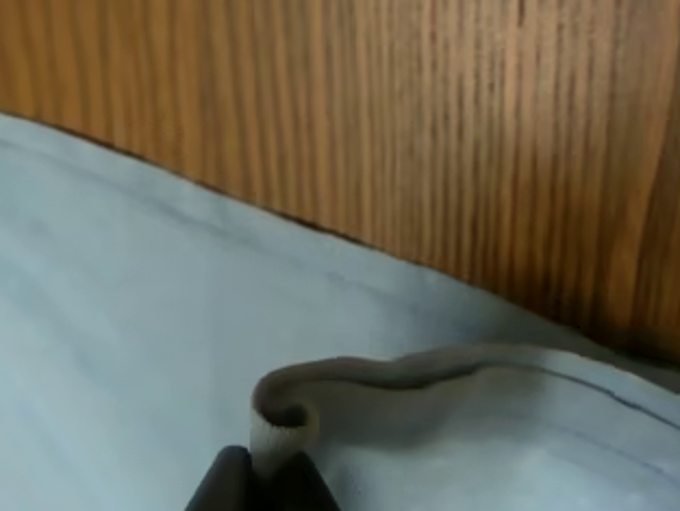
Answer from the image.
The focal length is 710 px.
**Say the depth of pixel x=620, y=294. Report lengths in inches. No need to be exact.**
6 inches

**What distance is pixel x=550, y=214 from the camera at? Report lengths in inches. No need to be exact.**
6 inches

**Ranking pixel x=179, y=427 and pixel x=140, y=170 by distance from the camera, which comes out farther?**
pixel x=179, y=427

**Depth reading at pixel x=55, y=255? Report lengths in inches. No need to be exact.**
8 inches

**how far pixel x=55, y=255 from pixel x=494, y=133
Report lengths in inches. No need to be exact.**
6 inches

**What's the distance to pixel x=420, y=107 from the camera position? Report lengths in inches. No need to be exact.**
6 inches

